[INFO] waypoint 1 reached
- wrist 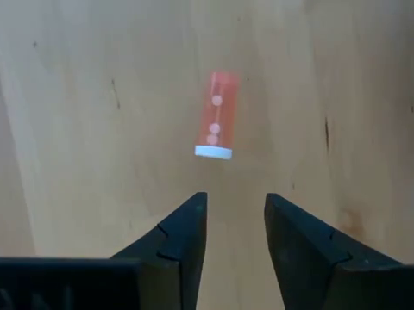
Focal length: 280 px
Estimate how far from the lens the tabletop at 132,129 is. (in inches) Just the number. 8.2
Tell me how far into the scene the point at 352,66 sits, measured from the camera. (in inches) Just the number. 9.2
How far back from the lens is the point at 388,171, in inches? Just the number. 9.5
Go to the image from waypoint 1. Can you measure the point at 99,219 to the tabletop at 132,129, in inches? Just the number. 2.8
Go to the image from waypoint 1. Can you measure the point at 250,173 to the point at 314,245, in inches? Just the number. 6.2
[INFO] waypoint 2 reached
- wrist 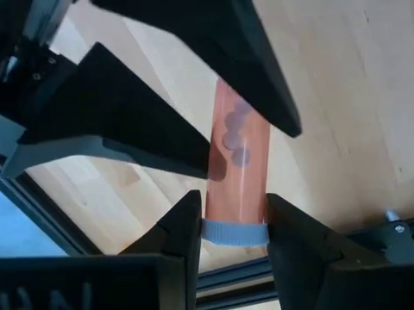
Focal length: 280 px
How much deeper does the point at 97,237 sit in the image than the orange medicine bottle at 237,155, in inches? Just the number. 13.2
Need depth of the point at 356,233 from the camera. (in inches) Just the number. 13.4
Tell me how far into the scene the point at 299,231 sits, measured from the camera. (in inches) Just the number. 2.8
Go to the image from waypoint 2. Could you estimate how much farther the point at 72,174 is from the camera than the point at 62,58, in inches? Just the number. 10.6
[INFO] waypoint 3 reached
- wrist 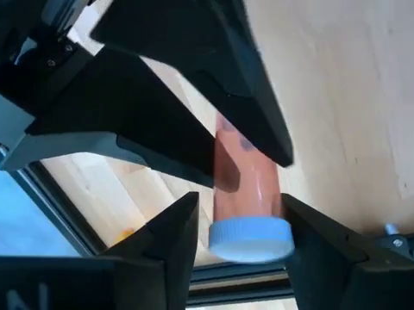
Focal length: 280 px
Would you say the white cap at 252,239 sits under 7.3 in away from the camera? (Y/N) Y.
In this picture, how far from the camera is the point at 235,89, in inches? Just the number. 2.9
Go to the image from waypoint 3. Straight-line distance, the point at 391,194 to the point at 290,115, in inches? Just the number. 5.9
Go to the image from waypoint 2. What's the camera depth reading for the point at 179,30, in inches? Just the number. 2.5
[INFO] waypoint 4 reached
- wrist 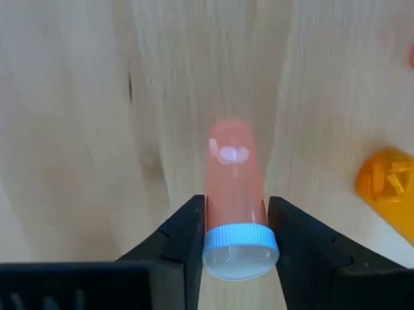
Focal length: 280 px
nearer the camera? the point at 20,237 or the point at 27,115 point at 27,115
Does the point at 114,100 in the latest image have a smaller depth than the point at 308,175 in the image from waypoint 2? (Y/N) Y.
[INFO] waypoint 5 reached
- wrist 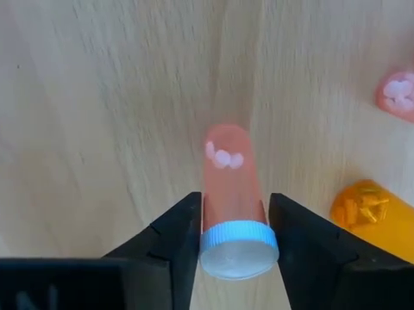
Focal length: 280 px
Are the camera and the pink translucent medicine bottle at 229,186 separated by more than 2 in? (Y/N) Y.
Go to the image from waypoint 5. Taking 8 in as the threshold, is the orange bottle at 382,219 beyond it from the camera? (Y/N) N.
